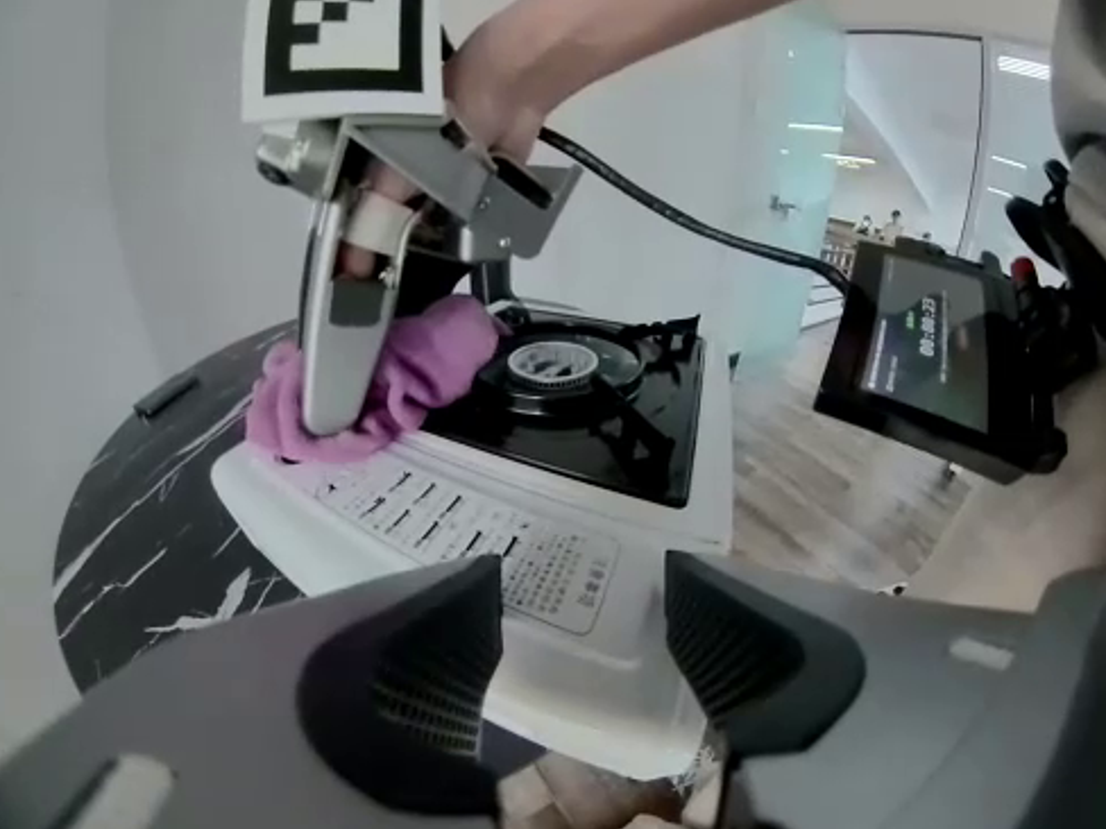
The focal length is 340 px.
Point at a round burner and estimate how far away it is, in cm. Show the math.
Position in the image: (542, 363)
Edges: (508, 364), (599, 364)
Size in the image = 599 - 508 = 91 px
Real size ≈ 6.7 cm
Depth = focal length × real size / size in the image = 340 × 6.7 / 91 = 25.0 cm
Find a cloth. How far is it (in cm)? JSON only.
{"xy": [431, 359], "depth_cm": 16.4}
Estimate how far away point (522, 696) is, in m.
0.077
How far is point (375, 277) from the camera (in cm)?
11.7
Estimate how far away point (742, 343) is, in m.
2.005
